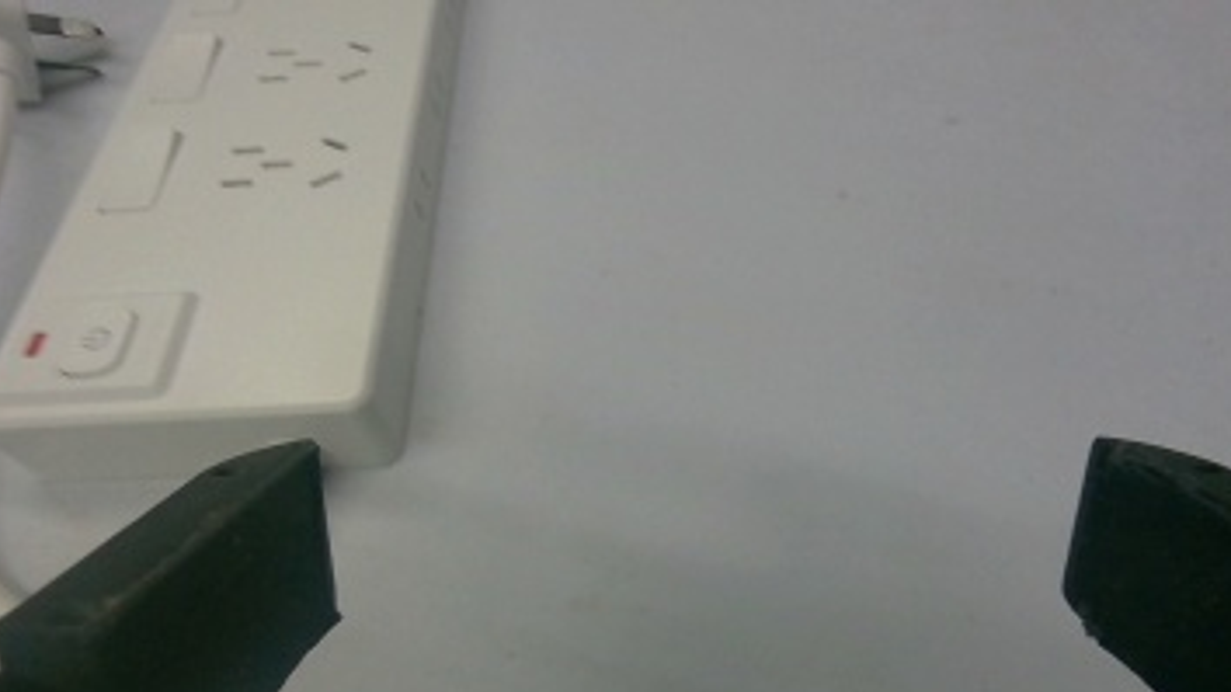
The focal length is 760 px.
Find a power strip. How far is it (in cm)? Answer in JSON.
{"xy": [210, 339], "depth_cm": 16.7}
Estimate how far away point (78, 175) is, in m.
0.24
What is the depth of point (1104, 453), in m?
0.08
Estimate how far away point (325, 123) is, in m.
0.21
